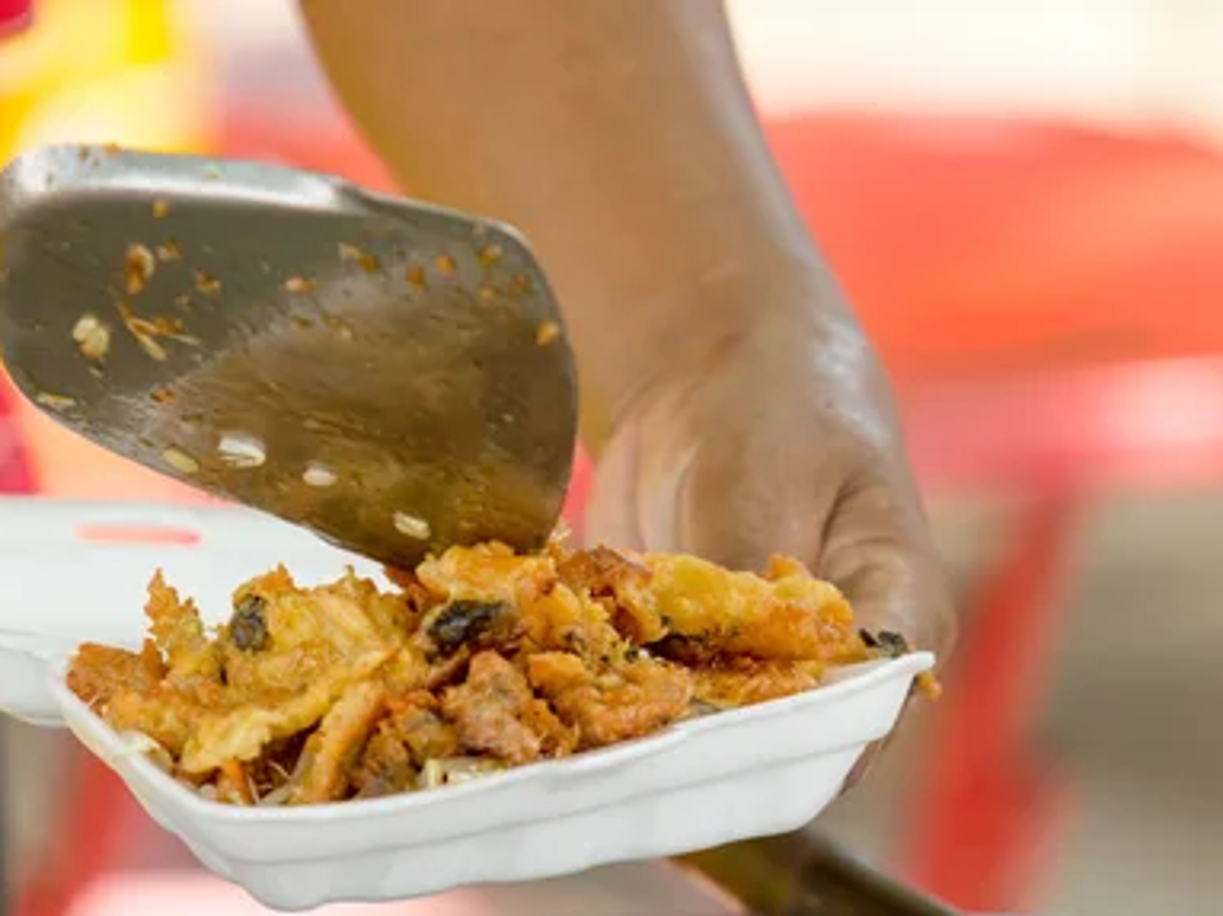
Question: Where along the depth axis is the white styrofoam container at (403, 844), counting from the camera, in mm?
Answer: About 680mm.

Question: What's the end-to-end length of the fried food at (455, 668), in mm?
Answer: 164mm, roughly.

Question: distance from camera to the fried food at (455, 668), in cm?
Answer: I'd estimate 70.3cm.

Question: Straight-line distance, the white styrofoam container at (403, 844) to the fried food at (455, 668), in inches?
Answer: About 1.7in.

